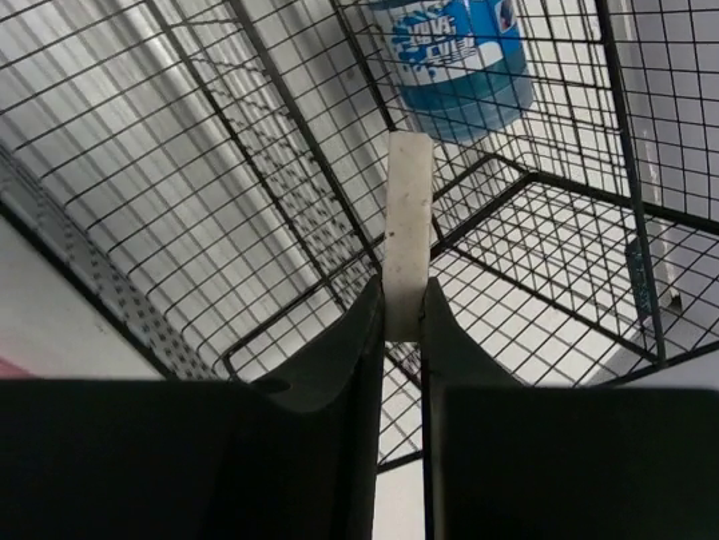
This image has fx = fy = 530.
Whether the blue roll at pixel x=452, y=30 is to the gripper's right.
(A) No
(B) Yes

B

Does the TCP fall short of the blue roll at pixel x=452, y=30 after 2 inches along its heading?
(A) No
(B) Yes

B

